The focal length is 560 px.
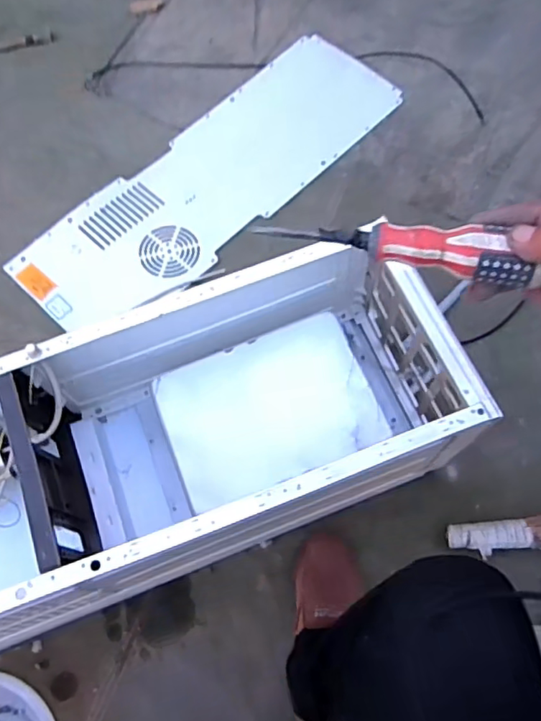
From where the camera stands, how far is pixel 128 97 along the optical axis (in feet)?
4.089

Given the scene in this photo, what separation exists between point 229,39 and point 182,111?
0.785ft

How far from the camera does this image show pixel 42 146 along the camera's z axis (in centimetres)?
119.0

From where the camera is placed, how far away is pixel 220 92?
124.7 centimetres

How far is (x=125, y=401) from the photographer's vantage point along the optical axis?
34.78 inches

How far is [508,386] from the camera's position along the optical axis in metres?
0.934

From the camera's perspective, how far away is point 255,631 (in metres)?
0.770

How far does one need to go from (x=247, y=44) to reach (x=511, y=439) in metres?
1.037

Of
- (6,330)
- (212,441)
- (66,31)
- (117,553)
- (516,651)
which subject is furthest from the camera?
(66,31)

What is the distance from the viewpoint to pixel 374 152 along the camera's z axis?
3.845 feet

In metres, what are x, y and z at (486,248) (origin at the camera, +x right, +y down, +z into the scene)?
(0.127, -0.065, 0.333)

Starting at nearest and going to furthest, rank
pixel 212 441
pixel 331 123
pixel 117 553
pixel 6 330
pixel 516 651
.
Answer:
pixel 516 651 < pixel 117 553 < pixel 212 441 < pixel 6 330 < pixel 331 123

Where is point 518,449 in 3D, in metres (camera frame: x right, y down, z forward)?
(0.399, 0.144, 0.892)

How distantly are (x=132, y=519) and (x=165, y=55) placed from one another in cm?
104.4

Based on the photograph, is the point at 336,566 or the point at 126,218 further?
the point at 126,218

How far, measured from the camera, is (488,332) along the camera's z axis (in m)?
0.940

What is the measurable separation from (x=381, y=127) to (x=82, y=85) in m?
0.656

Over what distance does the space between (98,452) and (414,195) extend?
76.7cm

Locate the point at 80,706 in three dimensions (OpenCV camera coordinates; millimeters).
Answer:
(-270, 490, 754)

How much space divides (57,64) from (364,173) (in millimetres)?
737

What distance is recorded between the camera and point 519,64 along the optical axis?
129.1 cm

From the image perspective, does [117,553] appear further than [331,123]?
No
